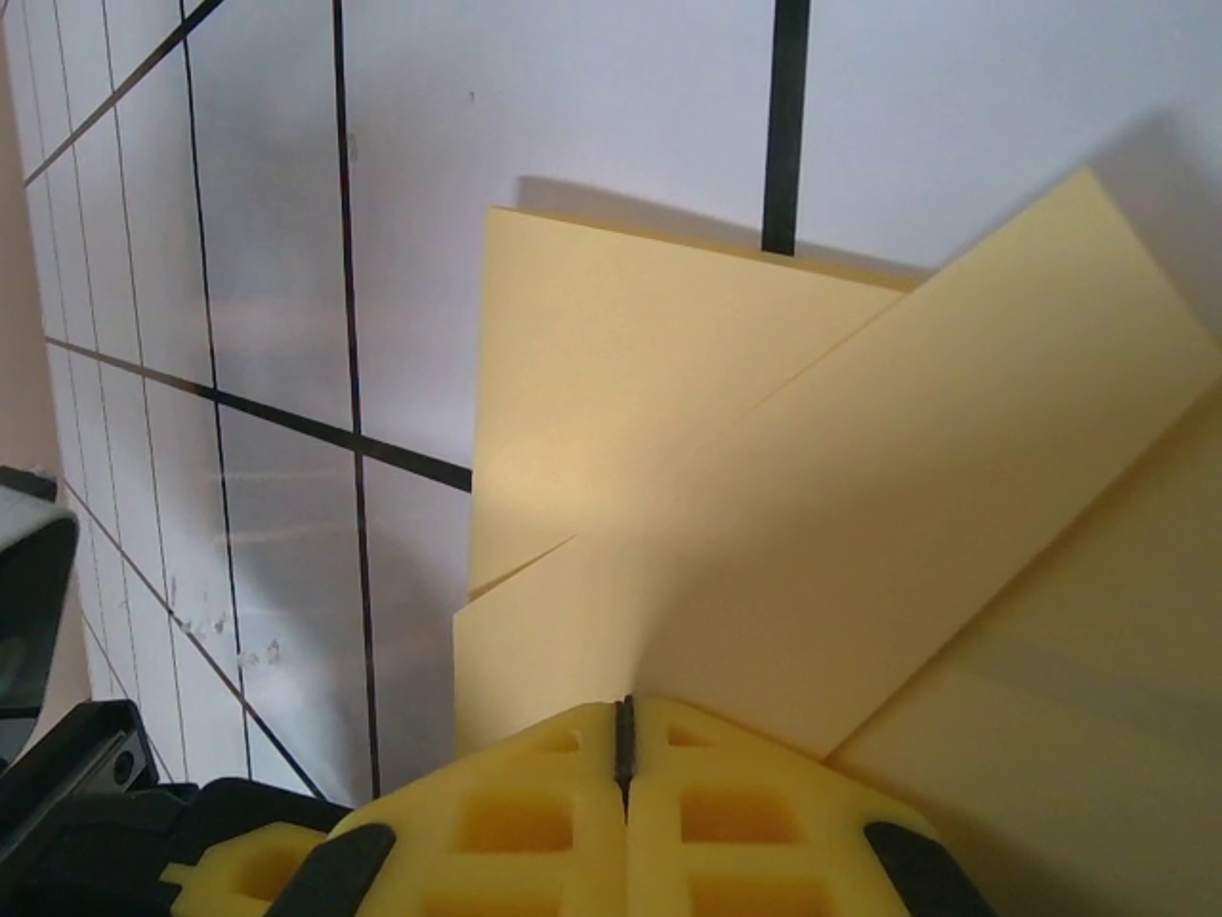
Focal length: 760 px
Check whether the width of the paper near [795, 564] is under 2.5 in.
yes
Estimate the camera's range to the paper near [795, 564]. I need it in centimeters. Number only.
7.3
